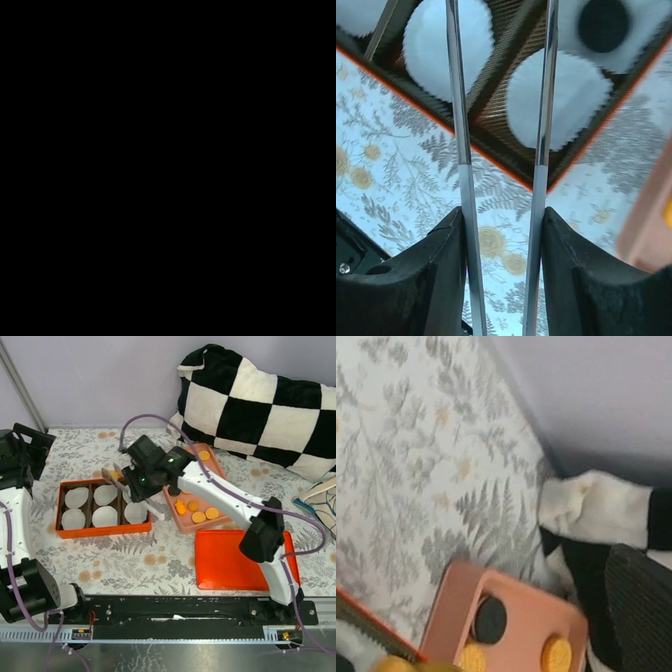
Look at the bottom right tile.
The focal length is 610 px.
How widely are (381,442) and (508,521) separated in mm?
195

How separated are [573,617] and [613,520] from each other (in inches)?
4.89

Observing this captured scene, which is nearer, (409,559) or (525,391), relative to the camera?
(409,559)

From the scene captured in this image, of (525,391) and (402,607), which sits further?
(525,391)

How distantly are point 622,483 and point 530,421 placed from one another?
12.1 centimetres

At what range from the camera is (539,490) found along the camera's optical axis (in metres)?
0.69

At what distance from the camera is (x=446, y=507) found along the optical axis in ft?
1.85

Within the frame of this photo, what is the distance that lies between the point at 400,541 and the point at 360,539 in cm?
4.4

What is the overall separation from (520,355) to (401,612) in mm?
286

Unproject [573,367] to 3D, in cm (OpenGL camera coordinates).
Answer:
(6.8, 13.6, -61.0)

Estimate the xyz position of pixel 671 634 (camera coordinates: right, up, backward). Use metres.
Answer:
(0.029, -0.023, -0.113)

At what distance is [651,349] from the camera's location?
55.5cm

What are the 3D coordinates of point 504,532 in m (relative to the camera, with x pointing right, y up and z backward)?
(-0.001, -0.029, -0.638)

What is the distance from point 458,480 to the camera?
575 mm

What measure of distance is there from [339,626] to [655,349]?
362 millimetres

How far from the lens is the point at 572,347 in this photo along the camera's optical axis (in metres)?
0.59

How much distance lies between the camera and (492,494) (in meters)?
0.62

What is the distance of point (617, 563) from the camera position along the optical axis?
144mm

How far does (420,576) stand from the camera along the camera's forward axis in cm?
54.0

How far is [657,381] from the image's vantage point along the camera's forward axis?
0.58m
